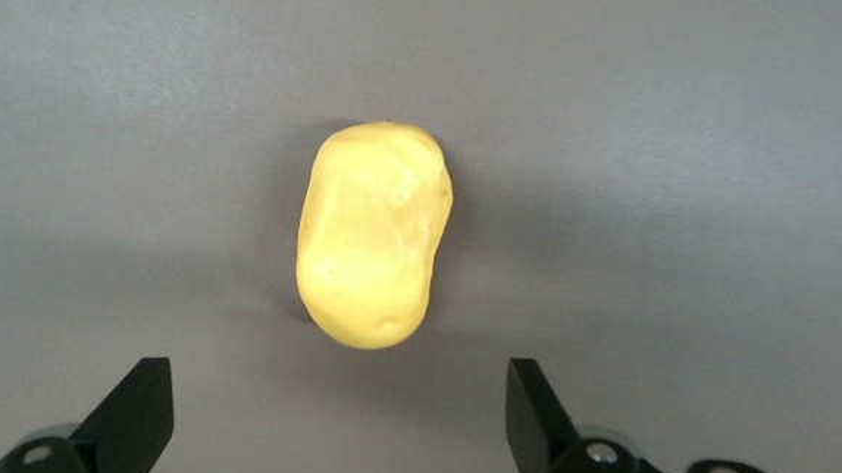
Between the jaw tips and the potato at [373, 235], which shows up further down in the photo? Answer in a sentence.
In the photo, the jaw tips appear further down.
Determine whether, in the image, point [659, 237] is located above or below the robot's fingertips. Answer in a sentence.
Point [659, 237] appears above the robot's fingertips in the image.
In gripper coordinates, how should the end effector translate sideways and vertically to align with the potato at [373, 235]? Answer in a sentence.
Aligning the claw with the potato at [373, 235] in the gripper's own frame takes 0.9 centimeters right and 4.0 centimeters up.
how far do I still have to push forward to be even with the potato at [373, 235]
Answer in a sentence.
Projected onto the approach axis, the distance from the fingertips to the potato at [373, 235] comes to 4.0 centimeters.
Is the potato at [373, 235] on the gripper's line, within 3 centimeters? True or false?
false
